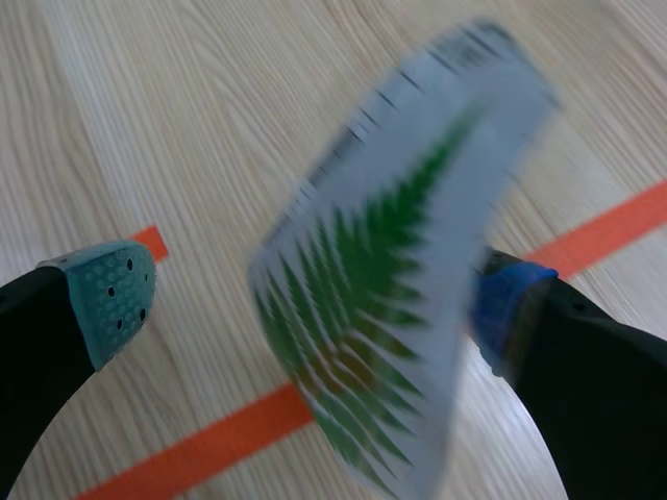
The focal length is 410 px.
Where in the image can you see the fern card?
(385, 314)

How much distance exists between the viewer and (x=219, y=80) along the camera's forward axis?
0.239 metres

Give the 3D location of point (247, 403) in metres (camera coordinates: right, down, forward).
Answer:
(-0.041, 0.070, 0.183)

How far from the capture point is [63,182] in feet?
0.713

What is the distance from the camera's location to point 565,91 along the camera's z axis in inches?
9.36

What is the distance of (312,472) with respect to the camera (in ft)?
0.573

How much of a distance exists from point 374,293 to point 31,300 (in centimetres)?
6.6

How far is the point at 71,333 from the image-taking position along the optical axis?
87 millimetres

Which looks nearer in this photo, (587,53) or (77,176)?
(77,176)

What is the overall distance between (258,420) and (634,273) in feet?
0.646

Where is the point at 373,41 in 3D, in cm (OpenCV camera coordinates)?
(2.1, -12.7, 24.9)

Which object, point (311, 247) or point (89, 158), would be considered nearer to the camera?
point (311, 247)

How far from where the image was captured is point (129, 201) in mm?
214

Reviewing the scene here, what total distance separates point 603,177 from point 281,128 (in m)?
0.179

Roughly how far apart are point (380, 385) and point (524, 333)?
34 millimetres

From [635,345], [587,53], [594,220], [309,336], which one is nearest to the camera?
[635,345]

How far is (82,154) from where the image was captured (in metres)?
0.223

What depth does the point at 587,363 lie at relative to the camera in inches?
2.92
